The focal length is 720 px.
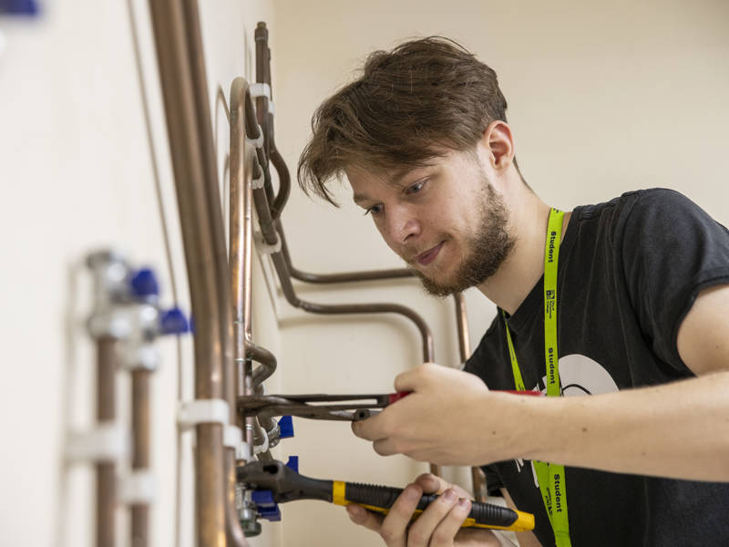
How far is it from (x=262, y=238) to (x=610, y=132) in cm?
87

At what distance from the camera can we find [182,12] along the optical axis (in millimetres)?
631

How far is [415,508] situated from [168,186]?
45cm

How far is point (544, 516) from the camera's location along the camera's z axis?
1119 millimetres

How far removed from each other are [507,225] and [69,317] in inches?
30.9

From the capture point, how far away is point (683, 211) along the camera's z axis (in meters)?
0.89

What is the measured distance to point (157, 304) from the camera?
49cm

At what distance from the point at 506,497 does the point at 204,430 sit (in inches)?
32.3

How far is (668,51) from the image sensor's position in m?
1.71

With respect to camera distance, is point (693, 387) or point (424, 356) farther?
point (424, 356)

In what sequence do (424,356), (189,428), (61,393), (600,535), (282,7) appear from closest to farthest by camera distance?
(61,393) < (189,428) < (600,535) < (424,356) < (282,7)

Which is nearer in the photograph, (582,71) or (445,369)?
(445,369)

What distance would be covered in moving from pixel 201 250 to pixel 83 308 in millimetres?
166

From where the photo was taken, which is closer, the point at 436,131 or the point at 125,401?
the point at 125,401

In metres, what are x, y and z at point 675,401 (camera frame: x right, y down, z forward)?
(0.29, 0.12, 0.67)

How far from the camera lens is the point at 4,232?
39 centimetres

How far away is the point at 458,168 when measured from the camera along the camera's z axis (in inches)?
42.5

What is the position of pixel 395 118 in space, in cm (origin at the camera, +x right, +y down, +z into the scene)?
(5, -23, 109)

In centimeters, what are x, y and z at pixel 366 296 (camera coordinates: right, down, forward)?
(0, 5, 157)

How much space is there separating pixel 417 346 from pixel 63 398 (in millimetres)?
1126

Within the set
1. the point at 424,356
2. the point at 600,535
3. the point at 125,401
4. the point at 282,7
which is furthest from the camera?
the point at 282,7

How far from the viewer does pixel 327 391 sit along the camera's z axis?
1.51 m

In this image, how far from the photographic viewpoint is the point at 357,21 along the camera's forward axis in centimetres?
176
